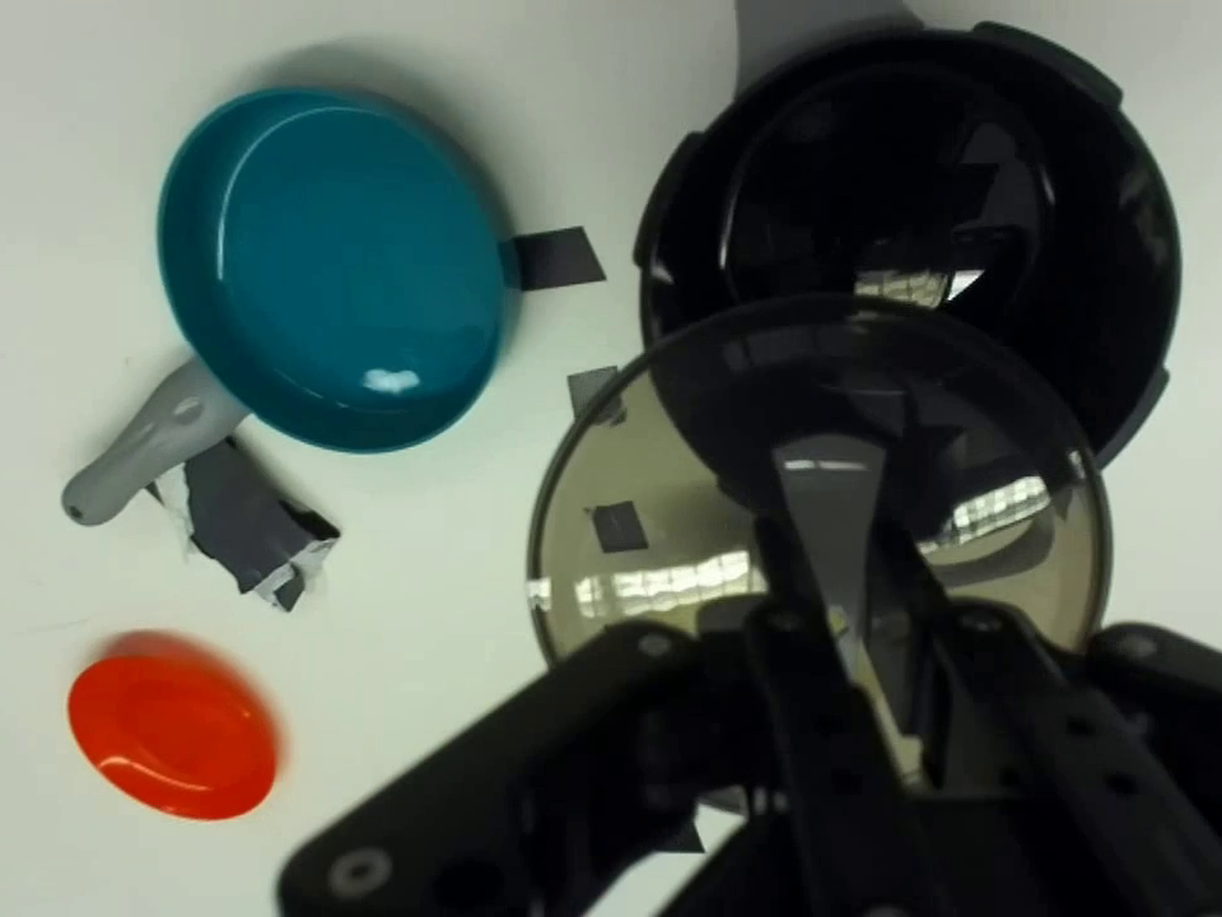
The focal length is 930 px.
Input: Verify: width of the lid at pixel [169, 721] > 6 centimetres? Format: JSON
Output: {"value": true}
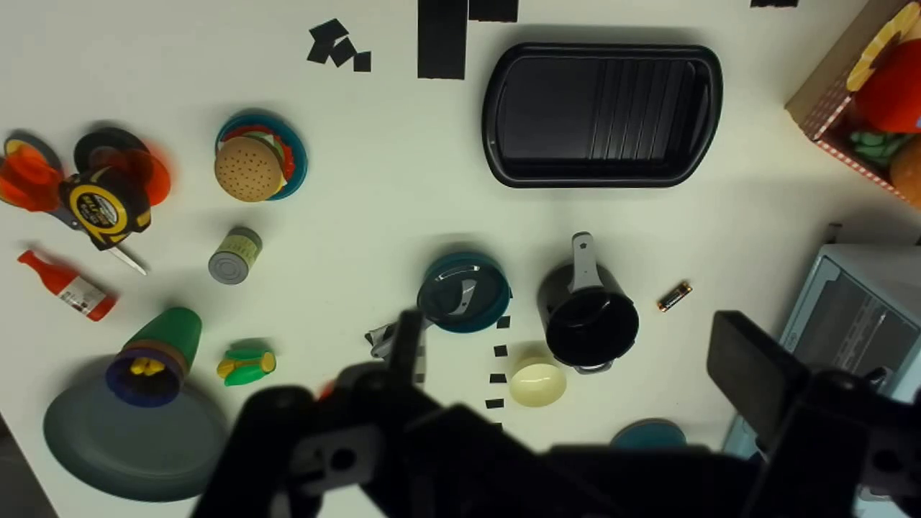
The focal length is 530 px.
Input: Verify: width of the pale yellow bowl > 5 centimetres? Format: JSON
Output: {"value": true}
